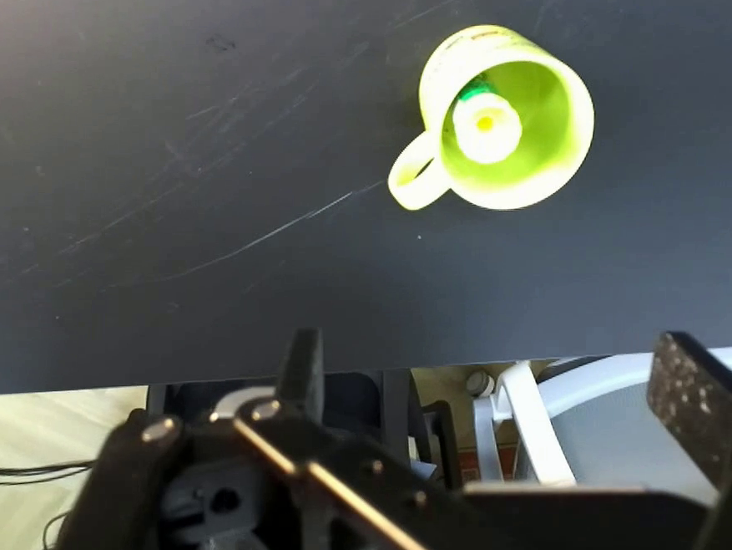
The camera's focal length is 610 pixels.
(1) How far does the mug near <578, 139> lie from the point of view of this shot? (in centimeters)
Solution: 33.6 cm
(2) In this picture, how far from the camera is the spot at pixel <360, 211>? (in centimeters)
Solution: 45.8 cm
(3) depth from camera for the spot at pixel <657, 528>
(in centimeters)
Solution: 8.8 cm
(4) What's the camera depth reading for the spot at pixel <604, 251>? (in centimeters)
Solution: 48.0 cm
